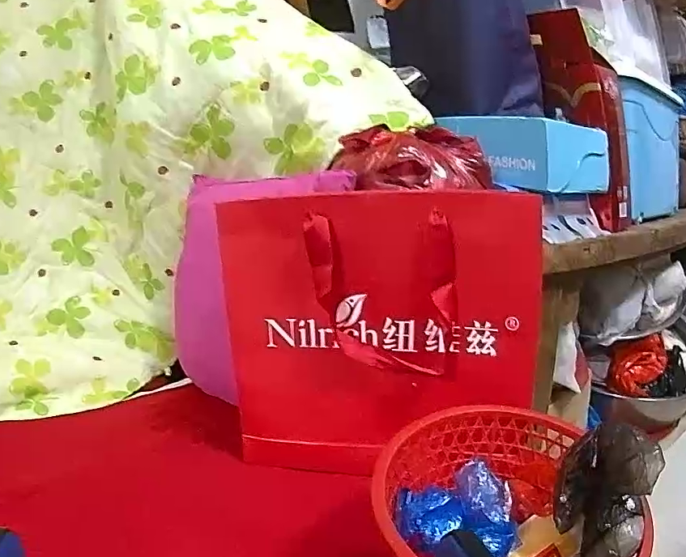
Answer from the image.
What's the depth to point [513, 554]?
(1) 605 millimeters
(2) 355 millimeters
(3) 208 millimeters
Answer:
2
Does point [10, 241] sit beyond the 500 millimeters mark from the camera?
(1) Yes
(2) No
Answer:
1
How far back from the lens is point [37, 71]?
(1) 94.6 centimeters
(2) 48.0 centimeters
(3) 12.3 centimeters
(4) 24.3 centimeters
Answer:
1
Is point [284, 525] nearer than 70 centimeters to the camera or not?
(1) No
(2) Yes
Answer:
2
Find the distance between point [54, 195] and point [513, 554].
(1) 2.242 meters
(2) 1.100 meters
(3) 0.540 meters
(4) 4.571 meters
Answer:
2
